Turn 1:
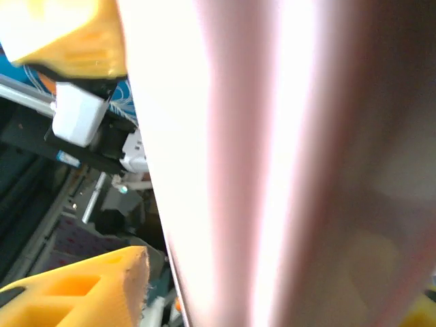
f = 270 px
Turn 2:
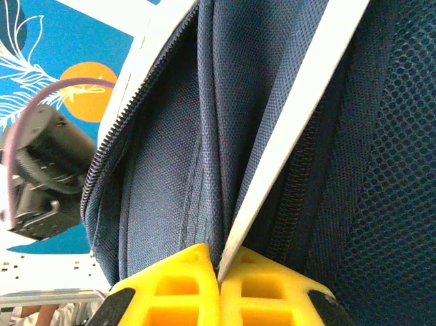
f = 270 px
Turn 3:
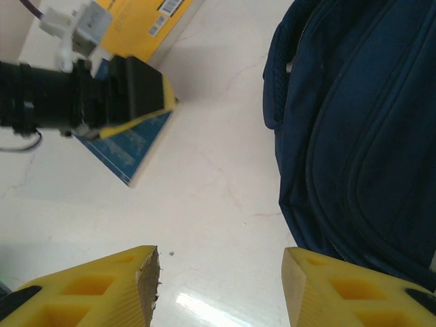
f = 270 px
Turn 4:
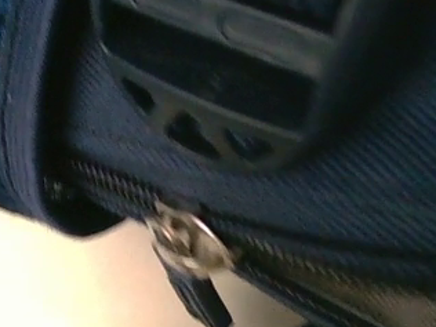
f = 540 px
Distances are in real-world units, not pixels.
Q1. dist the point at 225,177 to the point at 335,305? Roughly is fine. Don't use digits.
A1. Two centimetres

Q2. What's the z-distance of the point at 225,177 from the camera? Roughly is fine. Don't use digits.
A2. Seven centimetres

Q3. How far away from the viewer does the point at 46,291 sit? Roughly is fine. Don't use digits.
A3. Fourteen centimetres

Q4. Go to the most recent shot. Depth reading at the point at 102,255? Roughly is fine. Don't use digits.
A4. Thirteen centimetres

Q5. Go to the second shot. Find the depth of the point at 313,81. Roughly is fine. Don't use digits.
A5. Six centimetres

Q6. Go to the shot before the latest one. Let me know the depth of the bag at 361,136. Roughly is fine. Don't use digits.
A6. Seventeen centimetres

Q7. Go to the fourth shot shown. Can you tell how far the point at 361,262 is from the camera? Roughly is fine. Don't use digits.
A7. Six centimetres

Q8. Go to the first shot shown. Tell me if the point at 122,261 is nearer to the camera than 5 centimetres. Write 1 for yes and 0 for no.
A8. 0

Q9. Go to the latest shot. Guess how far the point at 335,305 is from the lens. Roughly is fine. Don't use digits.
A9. Seven centimetres

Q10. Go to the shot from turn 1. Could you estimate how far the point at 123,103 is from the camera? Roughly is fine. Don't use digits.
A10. Fifty-four centimetres

